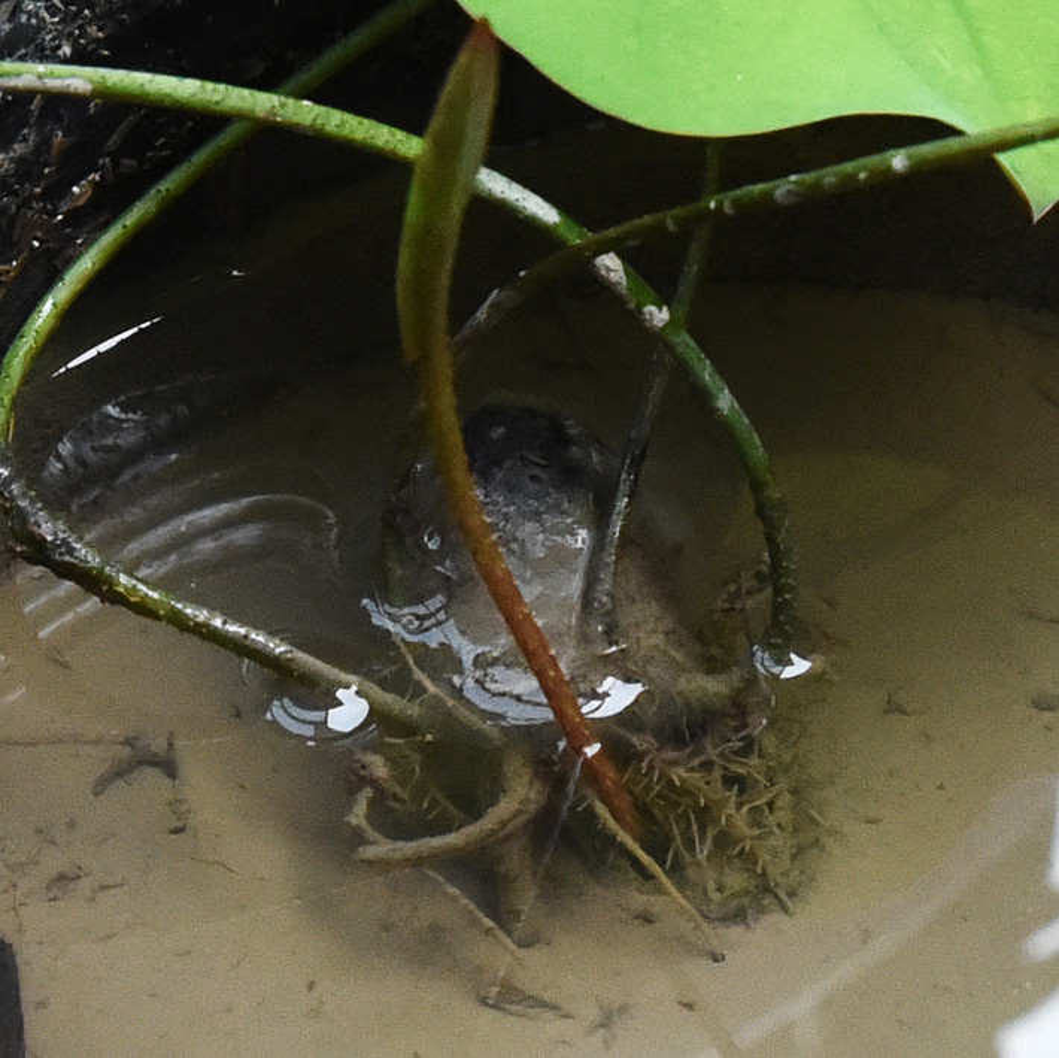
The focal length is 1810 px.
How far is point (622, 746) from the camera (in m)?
0.663
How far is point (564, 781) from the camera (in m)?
0.652
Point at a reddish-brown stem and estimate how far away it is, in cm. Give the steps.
Pixel: (439, 385)
Edges: (475, 27), (630, 833)
Size in the image = √((630 - 475)² + (833 - 27)²) = 821 px
Actual size ≈ 20.0 cm
Distance = focal length × actual size / size in the image = 1810 × 20.0 / 821 = 44.1 cm
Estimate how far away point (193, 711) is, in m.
0.679
